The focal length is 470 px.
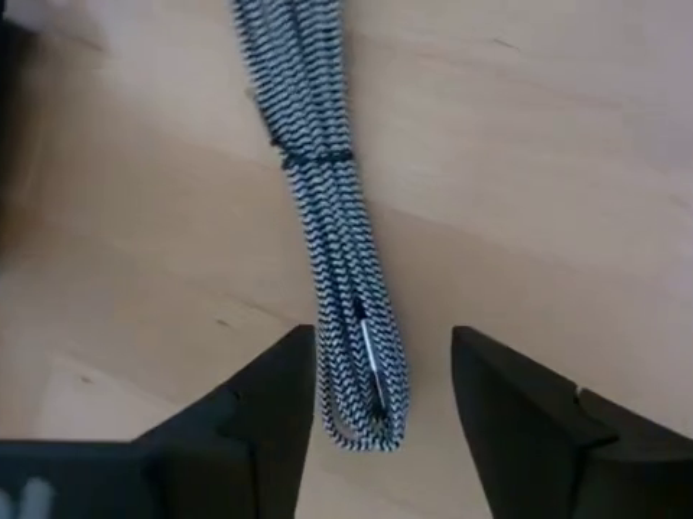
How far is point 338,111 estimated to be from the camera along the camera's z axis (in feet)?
0.462

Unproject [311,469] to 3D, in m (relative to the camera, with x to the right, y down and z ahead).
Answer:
(-0.012, 0.074, 0.162)

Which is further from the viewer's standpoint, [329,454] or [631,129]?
[329,454]

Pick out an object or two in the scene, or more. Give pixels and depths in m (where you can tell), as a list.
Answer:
- black-and-white braided cable (337, 274)
- table (611, 159): 0.135 m

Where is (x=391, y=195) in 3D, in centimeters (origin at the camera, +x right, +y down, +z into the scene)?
(1.4, -2.0, 14.8)

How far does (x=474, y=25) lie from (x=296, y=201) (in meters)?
0.073

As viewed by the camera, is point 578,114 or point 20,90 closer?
point 578,114

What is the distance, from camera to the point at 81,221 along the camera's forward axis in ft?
0.559

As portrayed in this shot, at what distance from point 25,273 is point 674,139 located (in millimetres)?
225

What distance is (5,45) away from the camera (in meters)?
0.169

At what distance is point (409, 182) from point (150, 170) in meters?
0.091

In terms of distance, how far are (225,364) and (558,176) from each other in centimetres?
12.4

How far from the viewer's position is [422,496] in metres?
0.155

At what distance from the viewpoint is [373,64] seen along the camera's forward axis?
145mm

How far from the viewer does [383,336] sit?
0.142 metres

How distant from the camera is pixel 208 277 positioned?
0.163m

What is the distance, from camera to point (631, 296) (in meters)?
0.138

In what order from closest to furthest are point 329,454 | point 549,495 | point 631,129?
point 549,495
point 631,129
point 329,454
